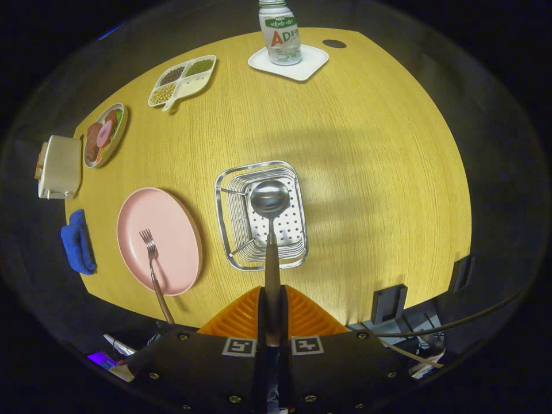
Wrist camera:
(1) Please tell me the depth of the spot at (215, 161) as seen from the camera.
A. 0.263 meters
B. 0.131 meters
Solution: A.
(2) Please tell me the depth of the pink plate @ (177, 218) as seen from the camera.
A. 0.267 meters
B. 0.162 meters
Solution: A.
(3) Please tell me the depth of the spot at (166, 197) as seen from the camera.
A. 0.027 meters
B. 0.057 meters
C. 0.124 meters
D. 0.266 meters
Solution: D.
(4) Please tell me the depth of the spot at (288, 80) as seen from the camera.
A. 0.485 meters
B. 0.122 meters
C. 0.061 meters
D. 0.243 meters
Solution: D.
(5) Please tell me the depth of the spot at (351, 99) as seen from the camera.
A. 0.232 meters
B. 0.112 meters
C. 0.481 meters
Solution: A.
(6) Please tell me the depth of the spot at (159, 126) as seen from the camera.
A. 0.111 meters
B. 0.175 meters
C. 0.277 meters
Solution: C.
